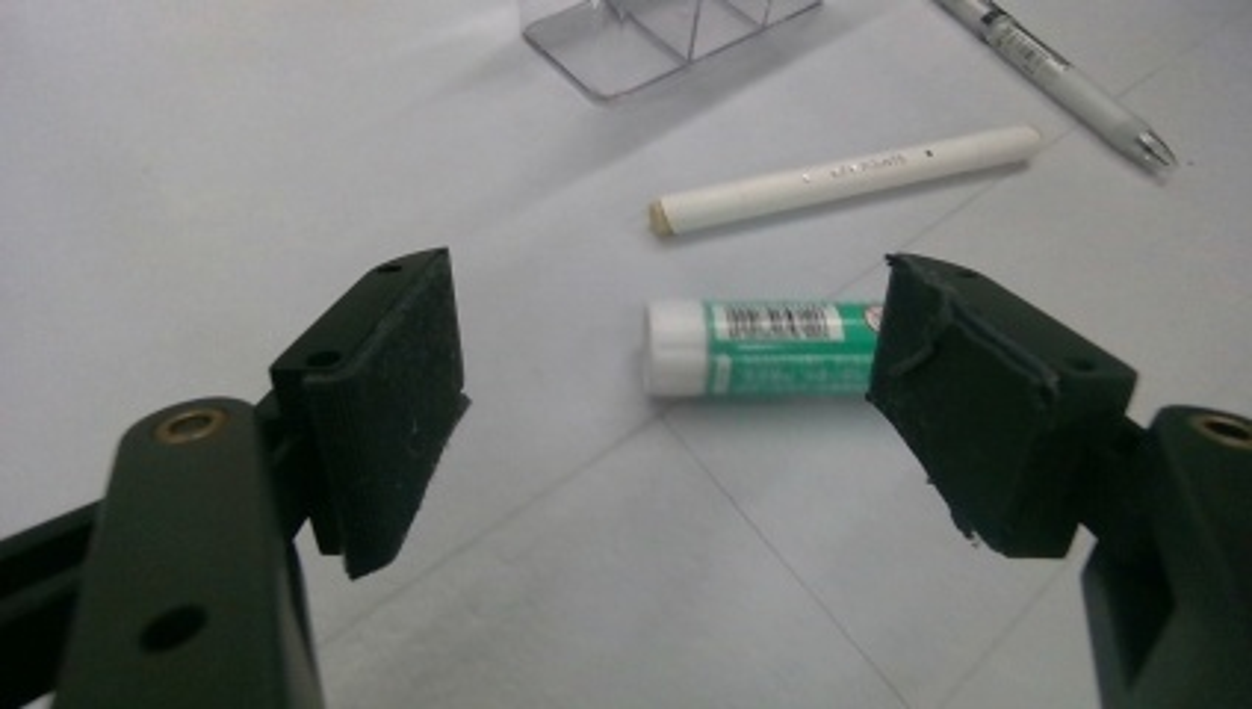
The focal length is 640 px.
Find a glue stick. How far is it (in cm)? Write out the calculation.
Location: (733, 347)
Edges: (763, 302), (763, 394)
Size in the image = 394 − 302 = 92 px
True size ≈ 2.3 cm
Depth = focal length × true size / size in the image = 640 × 2.3 / 92 = 16.0 cm
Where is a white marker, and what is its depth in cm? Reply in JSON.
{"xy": [692, 211], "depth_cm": 20.0}
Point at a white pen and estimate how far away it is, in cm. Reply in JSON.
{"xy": [1120, 125], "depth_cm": 23.5}
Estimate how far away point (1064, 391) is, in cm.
7.3
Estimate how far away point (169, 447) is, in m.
0.069
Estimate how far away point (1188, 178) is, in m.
0.234
